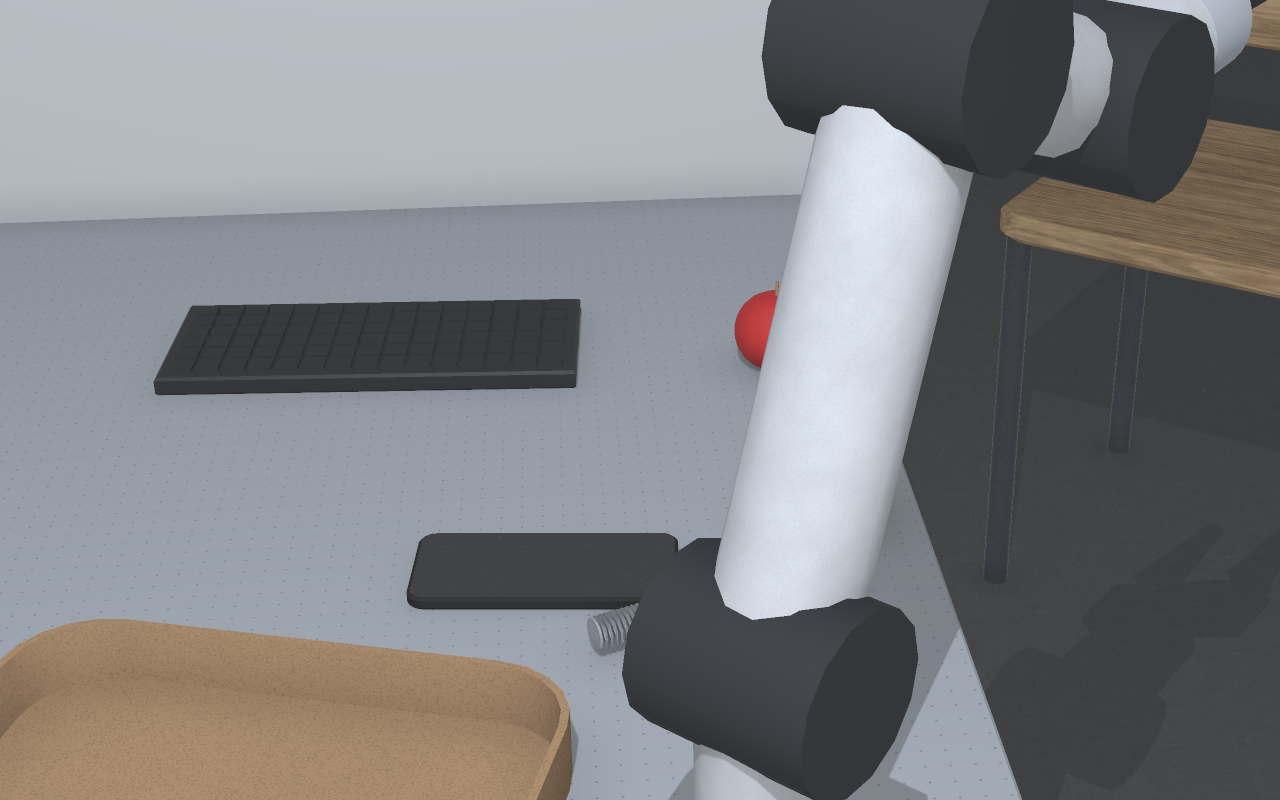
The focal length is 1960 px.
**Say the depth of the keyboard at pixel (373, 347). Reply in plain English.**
The range from the camera to the keyboard at pixel (373, 347) is 143.2 cm.

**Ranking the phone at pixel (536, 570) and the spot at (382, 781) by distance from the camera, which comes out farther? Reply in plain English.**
Seen from the camera, of the phone at pixel (536, 570) and the spot at (382, 781) the further one is the phone at pixel (536, 570).

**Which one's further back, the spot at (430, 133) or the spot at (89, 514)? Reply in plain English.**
Given the spot at (430, 133) and the spot at (89, 514), the farther one from the lens is the spot at (430, 133).

